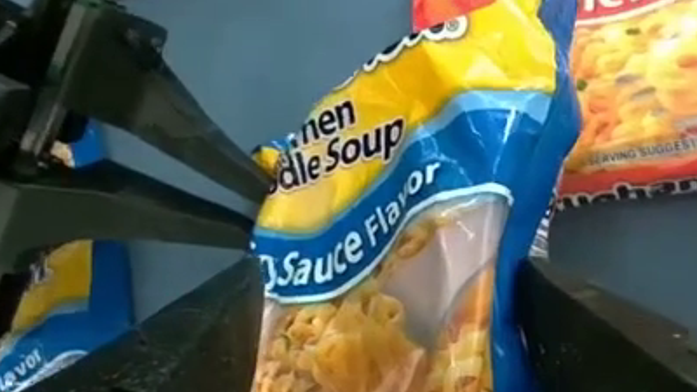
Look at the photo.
Which is nearer in depth, the spot at (419,248) or the spot at (54,124)?
(A) the spot at (54,124)
(B) the spot at (419,248)
Answer: B
How far away from the viewer does the spot at (387,277) sit?
(A) 55 millimetres
(B) 243 millimetres
(C) 116 millimetres
Answer: C
depth from camera for the spot at (513,267)
(A) 106 millimetres
(B) 157 millimetres
(C) 233 millimetres
Answer: A
Can you measure the spot at (607,13) to the spot at (54,124)?
(A) 54 millimetres
(B) 151 millimetres
(C) 91 millimetres
Answer: B
distance the spot at (387,277) and the spot at (241,155)
(A) 76 millimetres
(B) 207 millimetres
(C) 125 millimetres
(D) 343 millimetres
Answer: A
